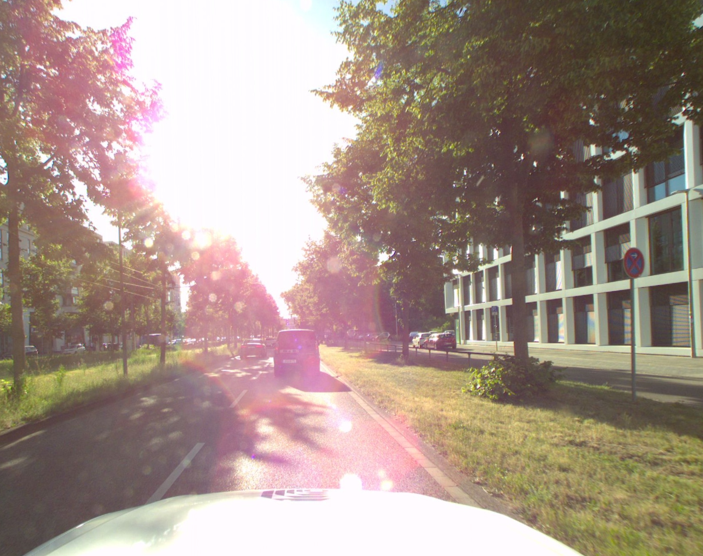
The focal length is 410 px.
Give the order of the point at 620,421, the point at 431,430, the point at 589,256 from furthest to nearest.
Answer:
the point at 589,256
the point at 620,421
the point at 431,430

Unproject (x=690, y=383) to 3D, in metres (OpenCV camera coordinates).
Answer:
(8.97, 2.90, 12.38)

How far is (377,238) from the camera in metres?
16.7

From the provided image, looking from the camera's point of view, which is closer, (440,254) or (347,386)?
(347,386)

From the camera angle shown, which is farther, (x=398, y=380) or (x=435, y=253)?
(x=435, y=253)

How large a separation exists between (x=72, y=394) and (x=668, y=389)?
14.0m

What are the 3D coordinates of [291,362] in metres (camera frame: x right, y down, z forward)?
(-2.19, 2.96, 14.35)

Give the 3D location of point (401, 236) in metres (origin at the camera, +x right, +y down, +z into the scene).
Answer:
(1.72, -1.48, 16.25)

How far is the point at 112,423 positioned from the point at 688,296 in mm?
23696

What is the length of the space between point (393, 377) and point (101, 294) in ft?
104

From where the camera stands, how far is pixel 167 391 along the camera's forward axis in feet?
35.6

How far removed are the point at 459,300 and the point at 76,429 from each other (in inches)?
1614

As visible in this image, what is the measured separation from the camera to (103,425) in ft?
21.2

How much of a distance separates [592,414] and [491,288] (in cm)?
3240

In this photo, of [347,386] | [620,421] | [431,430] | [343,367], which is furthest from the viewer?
[343,367]

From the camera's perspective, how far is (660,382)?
12734 millimetres

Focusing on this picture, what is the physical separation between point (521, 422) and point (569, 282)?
79.4 feet

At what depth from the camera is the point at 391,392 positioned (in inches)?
384

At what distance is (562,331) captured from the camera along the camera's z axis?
2909 centimetres

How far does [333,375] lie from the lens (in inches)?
596

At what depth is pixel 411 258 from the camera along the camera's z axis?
701 inches

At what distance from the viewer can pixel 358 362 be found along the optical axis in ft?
68.3

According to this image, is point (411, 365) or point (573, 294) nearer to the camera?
point (411, 365)
